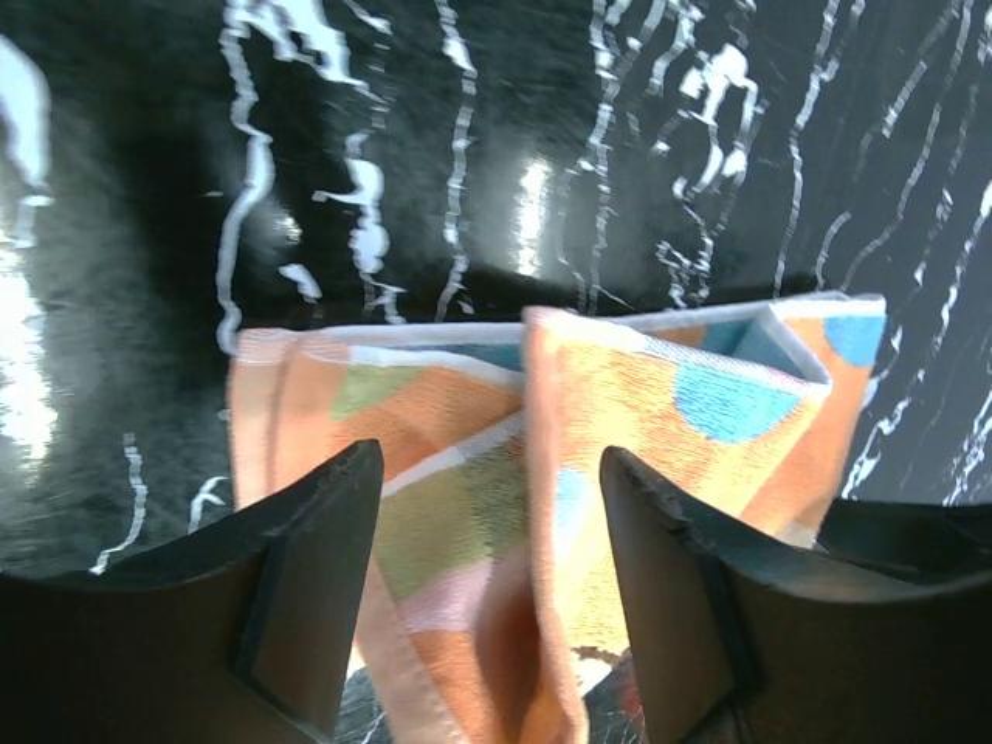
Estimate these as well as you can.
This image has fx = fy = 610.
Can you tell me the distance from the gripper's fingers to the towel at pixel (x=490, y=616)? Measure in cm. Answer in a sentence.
Distance from the claw tips to the towel at pixel (x=490, y=616) is estimated at 4.9 cm.

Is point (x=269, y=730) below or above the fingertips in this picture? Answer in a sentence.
In the picture, point (x=269, y=730) is below the fingertips.

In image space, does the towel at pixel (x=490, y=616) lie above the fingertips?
No.

